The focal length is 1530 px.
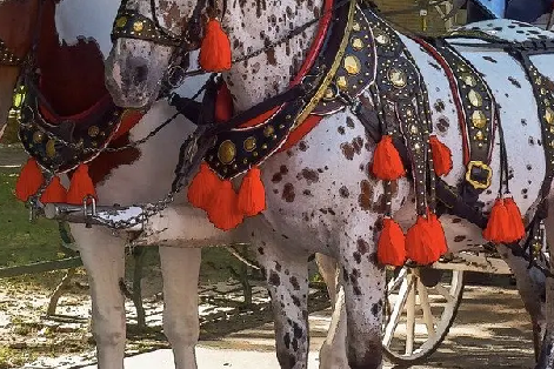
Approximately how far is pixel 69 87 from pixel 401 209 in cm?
138

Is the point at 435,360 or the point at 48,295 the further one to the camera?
the point at 48,295

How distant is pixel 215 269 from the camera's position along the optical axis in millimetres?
12552

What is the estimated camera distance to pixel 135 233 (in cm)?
593

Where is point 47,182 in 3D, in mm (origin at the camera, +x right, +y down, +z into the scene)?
(-910, -8, 6188)

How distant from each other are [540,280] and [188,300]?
1688 mm

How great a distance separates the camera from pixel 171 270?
6.65 meters

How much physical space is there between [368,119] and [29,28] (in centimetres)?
133

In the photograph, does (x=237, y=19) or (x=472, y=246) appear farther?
(x=472, y=246)

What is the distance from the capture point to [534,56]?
22.9 ft

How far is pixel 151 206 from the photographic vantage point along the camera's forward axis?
19.3 ft

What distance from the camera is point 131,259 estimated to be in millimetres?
11922

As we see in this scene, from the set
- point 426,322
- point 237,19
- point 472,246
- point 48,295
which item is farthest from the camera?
point 48,295

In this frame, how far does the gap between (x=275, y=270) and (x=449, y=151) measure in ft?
2.81

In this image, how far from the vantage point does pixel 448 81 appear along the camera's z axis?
6310 mm

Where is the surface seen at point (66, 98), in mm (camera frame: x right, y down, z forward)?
(-819, -338, 6054)

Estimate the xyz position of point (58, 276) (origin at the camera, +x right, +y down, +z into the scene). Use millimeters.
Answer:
(-1692, 715, 12068)

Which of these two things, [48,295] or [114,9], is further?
[48,295]

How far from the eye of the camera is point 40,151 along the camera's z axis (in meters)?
6.08

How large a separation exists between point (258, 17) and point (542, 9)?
10.1 ft

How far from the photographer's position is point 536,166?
6.68 metres

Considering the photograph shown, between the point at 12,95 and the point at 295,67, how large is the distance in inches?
43.0

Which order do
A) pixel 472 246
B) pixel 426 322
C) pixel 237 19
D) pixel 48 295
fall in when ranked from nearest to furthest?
1. pixel 237 19
2. pixel 472 246
3. pixel 426 322
4. pixel 48 295
